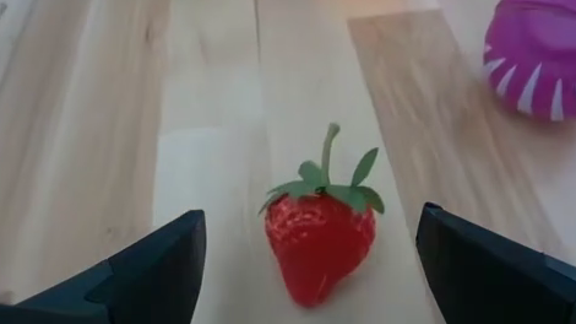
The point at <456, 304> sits 8.9 cm from the camera.
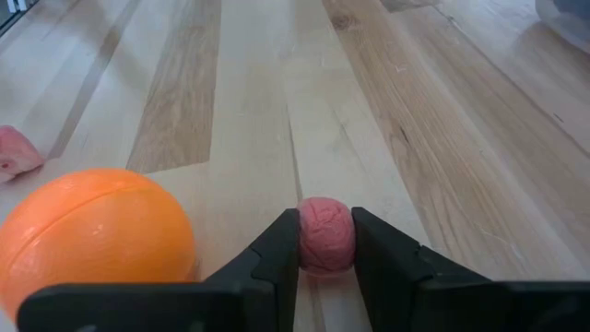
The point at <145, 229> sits 8.2 cm from the camera.
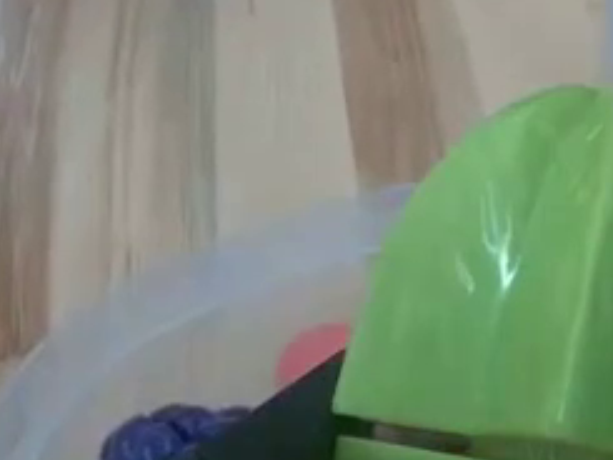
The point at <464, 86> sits 26.2 cm from the camera.
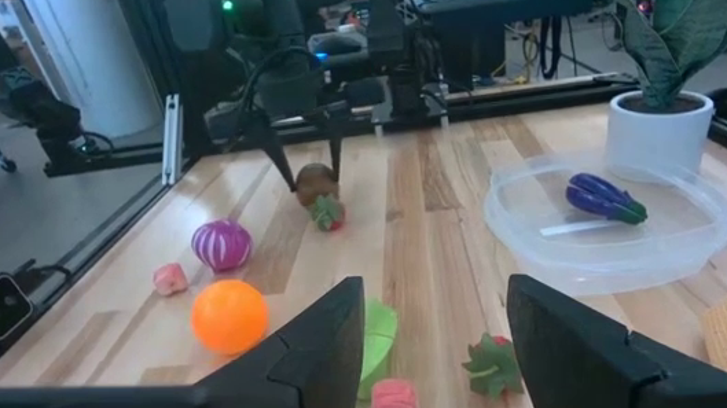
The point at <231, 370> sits 6.3 cm from the camera.
